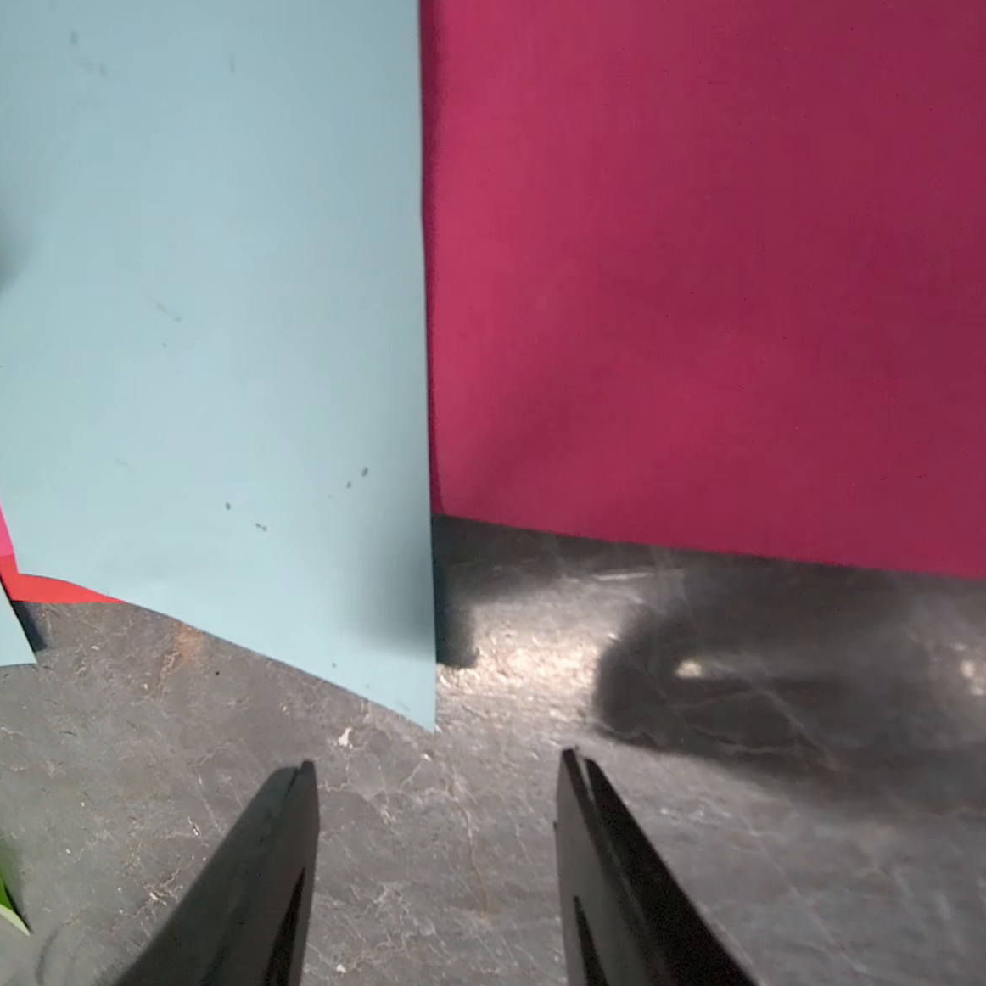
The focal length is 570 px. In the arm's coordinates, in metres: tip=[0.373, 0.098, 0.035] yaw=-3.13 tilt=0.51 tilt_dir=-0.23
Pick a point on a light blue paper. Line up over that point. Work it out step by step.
Light blue paper: at (159, 165)
Where the gripper would land: (489, 718)
Offset right in the picture: about -0.067 m
Offset up in the picture: about 0.097 m
Picture right, in the arm's axes = (cos(yaw), sin(yaw)) = (cos(-3.13), sin(-3.13)) = (-1.000, -0.012)
Picture up, in the arm's axes = (-sin(yaw), cos(yaw)) = (0.012, -1.000)
Move = offset right * picture right + offset up * picture up = -0.067 * (-1.000, -0.012) + 0.097 * (0.012, -1.000) = (0.068, -0.096) m
Goal = tip + move = (0.373, 0.098) + (0.068, -0.096) = (0.441, 0.002) m
Length of the move = sqrt(0.068^2 + (-0.096)^2) = 0.118 m
Lined up before moving (within 0.02 m)? 0.118 >= 0.02, so no
